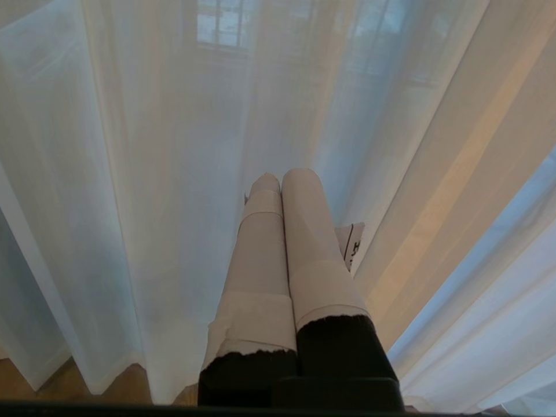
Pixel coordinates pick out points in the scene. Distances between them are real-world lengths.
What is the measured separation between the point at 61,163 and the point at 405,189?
44.5 cm

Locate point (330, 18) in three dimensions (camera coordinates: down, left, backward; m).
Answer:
(-0.181, -0.049, -0.360)

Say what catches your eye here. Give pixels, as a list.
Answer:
- sheer (109, 145)

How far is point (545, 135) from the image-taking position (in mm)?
460

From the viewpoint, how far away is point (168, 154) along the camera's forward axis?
1.529ft

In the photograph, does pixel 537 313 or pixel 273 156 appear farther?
pixel 537 313

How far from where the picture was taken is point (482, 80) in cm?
39.4

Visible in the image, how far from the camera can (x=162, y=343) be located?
756mm

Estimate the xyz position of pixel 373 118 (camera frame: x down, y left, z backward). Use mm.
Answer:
(-103, -108, -437)

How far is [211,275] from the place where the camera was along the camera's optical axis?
634 millimetres

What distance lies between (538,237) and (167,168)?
59.8 centimetres

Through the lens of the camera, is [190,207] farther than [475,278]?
No

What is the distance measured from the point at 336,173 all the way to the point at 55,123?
35.4 centimetres

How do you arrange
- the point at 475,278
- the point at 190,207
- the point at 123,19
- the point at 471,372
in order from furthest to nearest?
the point at 471,372 → the point at 475,278 → the point at 190,207 → the point at 123,19

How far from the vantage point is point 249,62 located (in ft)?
1.266

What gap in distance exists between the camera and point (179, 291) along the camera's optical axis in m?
0.654

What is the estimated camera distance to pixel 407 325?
711 mm

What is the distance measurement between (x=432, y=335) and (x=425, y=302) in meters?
0.187
